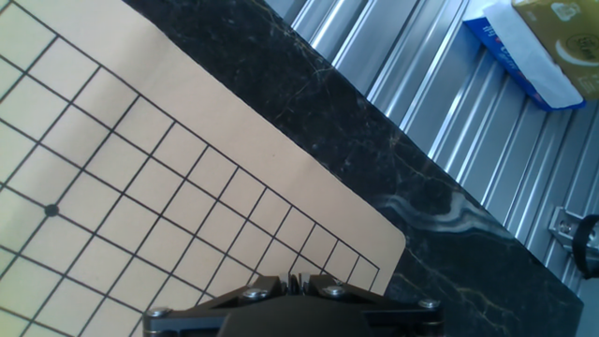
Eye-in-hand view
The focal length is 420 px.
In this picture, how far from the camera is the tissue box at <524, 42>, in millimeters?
The depth is 350 mm.
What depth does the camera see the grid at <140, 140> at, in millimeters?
The camera is 224 mm from the grid at <140, 140>.
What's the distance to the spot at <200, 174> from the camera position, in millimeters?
Somewhere near 241 mm.
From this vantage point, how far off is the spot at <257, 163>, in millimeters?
Somewhere near 260 mm.
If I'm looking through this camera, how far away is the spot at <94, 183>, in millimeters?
About 212 mm.
